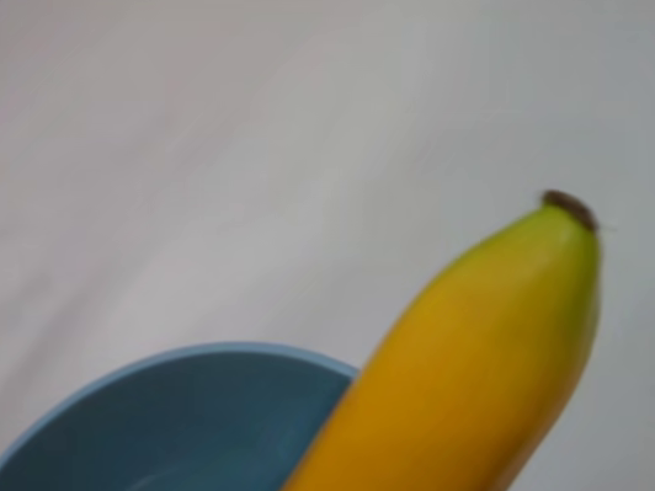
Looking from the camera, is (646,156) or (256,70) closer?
(646,156)

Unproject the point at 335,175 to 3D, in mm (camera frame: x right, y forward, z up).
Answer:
(5, 425, 40)

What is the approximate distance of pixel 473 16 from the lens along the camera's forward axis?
461 millimetres

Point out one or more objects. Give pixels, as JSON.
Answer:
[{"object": "banana", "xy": [472, 374]}, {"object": "bowl", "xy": [163, 437]}]

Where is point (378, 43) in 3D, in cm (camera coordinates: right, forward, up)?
(3.3, 47.9, 13.0)

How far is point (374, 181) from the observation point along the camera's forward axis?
41.1 centimetres

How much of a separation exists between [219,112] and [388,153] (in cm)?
13.6

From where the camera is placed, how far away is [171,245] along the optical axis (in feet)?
1.443

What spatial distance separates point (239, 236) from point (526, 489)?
209mm

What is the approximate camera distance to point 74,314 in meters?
0.435

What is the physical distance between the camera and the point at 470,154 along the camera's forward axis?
0.398 m

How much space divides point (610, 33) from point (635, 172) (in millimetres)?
100

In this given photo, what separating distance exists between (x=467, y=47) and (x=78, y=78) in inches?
12.19

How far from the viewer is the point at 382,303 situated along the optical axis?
363mm

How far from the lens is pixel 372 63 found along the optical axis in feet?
1.541

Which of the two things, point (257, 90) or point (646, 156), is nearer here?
point (646, 156)

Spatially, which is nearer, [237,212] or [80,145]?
[237,212]

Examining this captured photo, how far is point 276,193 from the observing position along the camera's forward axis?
0.434m
